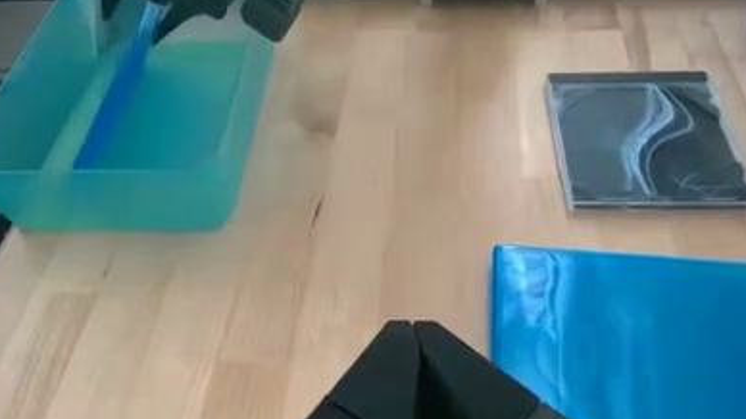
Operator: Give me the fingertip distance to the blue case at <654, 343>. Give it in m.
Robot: 0.294m
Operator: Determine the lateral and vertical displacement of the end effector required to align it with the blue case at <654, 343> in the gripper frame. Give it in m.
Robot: 0.164m right, 0.114m down
